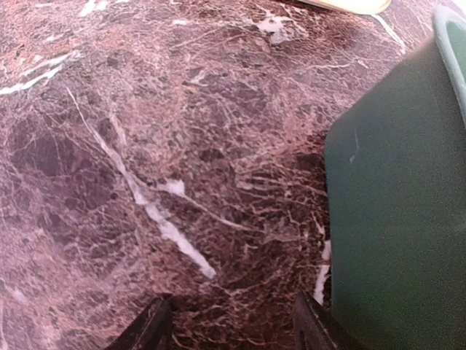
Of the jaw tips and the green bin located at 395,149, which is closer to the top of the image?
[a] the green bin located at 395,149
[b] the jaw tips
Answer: a
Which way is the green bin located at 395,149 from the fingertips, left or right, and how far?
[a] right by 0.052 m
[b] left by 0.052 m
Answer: a
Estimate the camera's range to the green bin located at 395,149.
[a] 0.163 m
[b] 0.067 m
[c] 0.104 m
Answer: b
